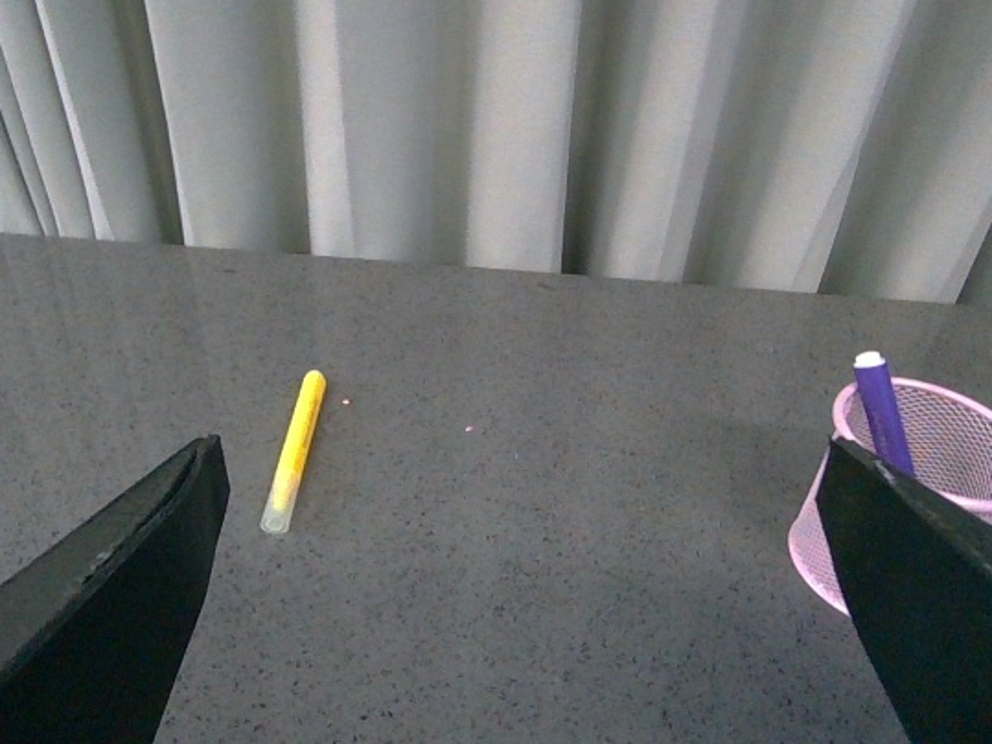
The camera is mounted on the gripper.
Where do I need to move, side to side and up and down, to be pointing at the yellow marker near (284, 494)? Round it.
Left: 10cm and down: 23cm.
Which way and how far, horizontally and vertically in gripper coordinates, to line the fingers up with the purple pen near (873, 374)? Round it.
Right: 20cm and down: 14cm.
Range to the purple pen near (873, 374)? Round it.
36cm.
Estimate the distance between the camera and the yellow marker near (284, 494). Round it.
42cm.
